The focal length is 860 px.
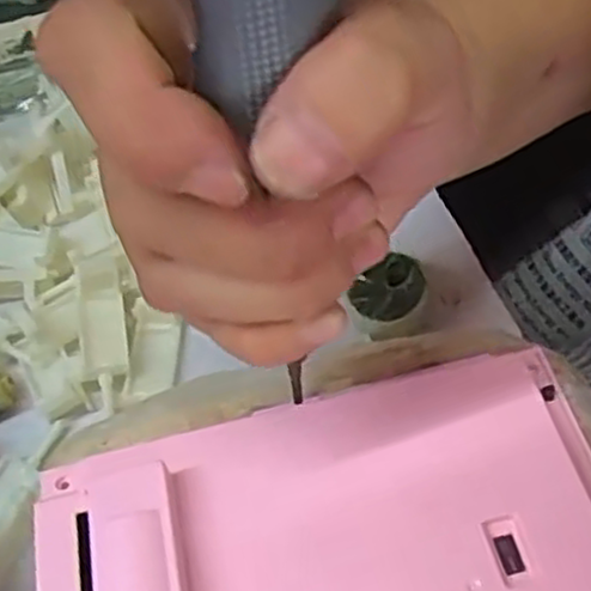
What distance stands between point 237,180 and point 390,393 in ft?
0.415

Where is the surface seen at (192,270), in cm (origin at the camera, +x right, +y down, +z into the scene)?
(-2.1, -0.5, 17.3)

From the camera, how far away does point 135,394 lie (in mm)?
325

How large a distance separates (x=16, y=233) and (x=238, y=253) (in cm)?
21.3

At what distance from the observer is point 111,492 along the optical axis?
241 millimetres

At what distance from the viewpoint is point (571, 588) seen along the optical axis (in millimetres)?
232

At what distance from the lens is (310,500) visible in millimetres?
240

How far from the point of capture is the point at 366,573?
22.9cm

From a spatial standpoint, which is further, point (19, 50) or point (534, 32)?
point (19, 50)

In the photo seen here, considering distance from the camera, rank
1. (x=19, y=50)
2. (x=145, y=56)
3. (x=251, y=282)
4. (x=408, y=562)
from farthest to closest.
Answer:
1. (x=19, y=50)
2. (x=408, y=562)
3. (x=251, y=282)
4. (x=145, y=56)

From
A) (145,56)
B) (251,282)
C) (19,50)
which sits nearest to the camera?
(145,56)

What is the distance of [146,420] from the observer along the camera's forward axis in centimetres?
27.9

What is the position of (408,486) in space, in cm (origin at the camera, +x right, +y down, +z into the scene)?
(3.1, 5.1, 24.1)

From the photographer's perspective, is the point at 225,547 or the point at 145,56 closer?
the point at 145,56

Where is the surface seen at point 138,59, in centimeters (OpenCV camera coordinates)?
(-2.7, -4.0, 14.3)

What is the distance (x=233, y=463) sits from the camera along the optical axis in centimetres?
24.9

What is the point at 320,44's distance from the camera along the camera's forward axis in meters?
0.146

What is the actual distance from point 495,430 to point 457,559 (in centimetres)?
3.9

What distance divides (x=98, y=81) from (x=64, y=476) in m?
0.157

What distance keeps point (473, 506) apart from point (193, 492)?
3.02 inches

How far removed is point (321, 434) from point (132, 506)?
2.23 inches

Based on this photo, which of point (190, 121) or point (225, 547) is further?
point (225, 547)

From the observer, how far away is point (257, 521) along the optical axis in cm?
23.8
